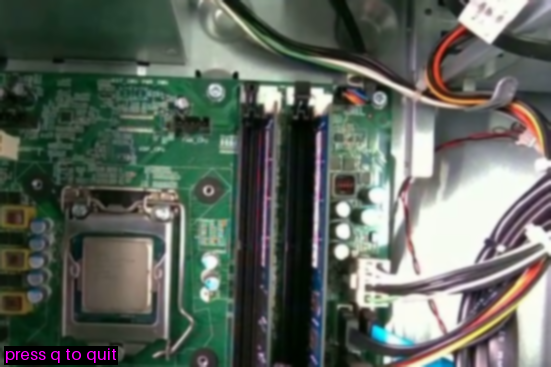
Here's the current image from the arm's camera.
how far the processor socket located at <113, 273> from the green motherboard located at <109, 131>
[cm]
6.2 centimetres
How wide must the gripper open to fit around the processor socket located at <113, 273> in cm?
3.0 centimetres
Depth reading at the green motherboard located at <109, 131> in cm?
18.9 centimetres
